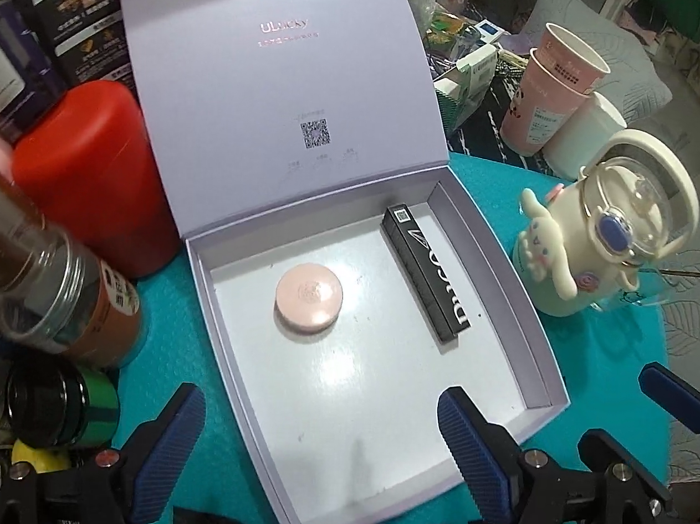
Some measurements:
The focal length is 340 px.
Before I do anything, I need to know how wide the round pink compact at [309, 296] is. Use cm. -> Around 5.0cm, I'd say.
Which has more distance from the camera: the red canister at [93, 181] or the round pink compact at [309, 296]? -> The round pink compact, I'd say.
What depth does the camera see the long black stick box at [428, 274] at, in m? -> About 0.257m.
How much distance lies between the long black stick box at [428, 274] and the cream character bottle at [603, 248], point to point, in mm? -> approx 139mm
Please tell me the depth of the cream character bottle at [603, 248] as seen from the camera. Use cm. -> I'd say 16.9cm.
